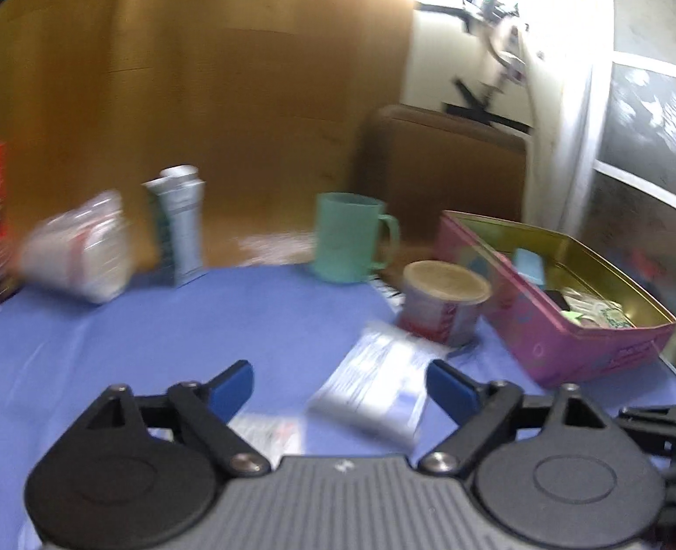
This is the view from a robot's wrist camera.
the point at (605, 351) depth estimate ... 22 cm
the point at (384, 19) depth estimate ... 35 cm
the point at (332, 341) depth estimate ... 28 cm
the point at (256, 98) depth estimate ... 36 cm
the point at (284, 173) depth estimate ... 42 cm
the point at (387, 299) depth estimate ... 35 cm
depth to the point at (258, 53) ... 33 cm
